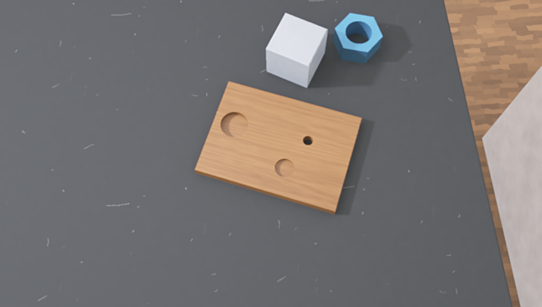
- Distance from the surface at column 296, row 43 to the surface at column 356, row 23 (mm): 73
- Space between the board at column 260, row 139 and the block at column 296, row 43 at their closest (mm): 18
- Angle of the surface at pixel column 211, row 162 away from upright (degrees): 90
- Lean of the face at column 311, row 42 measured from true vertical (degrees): 90
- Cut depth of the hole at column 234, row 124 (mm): 5
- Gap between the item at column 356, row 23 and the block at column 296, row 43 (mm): 13
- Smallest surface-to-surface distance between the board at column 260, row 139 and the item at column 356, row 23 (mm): 57
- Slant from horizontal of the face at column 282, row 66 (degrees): 90
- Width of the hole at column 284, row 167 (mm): 17
